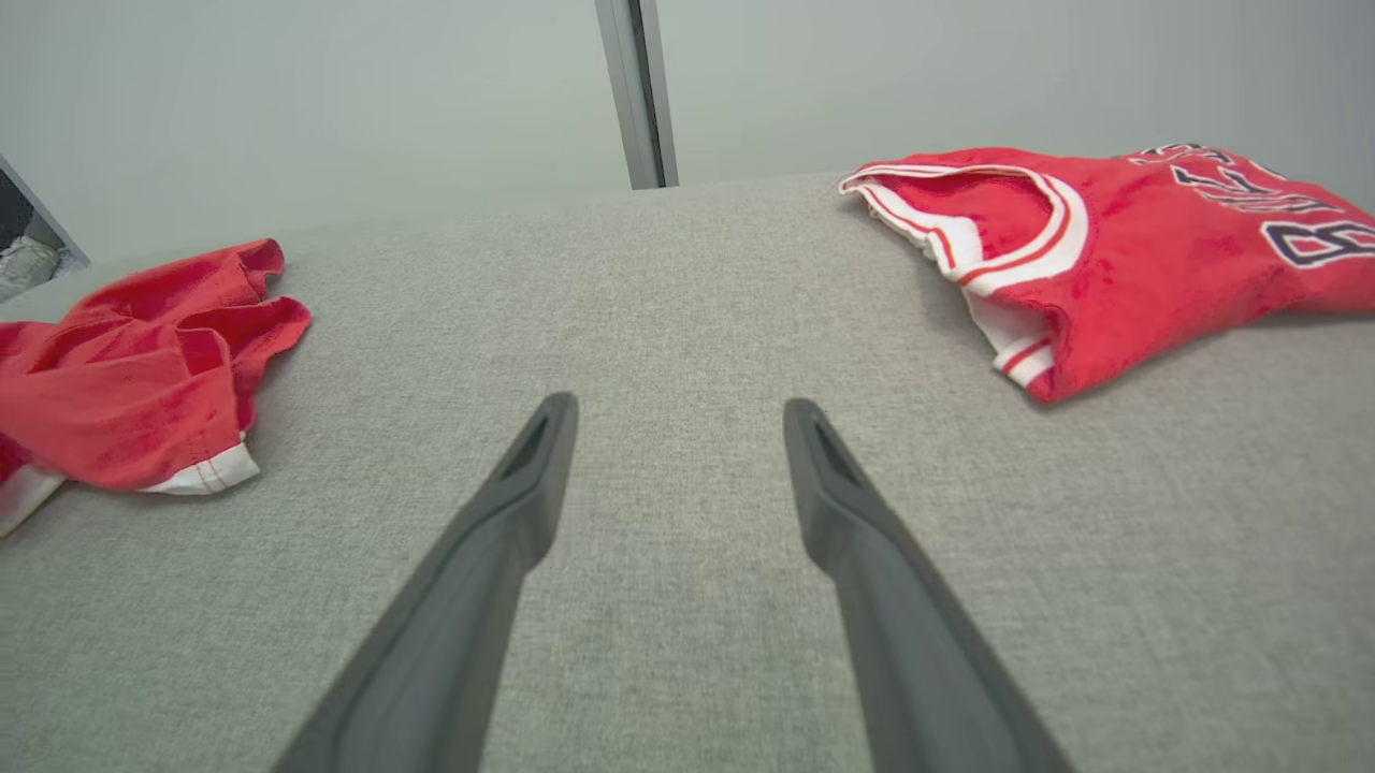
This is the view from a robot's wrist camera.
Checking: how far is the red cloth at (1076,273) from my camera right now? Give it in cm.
Looks like 20 cm.
